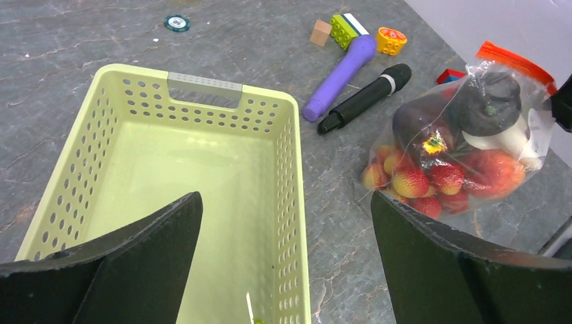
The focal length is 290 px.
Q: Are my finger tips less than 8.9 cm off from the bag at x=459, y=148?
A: no
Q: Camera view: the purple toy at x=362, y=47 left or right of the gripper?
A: right
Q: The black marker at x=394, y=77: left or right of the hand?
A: right
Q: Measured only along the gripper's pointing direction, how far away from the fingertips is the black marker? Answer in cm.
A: 34.3
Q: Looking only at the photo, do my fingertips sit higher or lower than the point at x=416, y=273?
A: higher
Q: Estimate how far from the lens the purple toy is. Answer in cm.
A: 51.2
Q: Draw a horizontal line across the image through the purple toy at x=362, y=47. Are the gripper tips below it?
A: yes
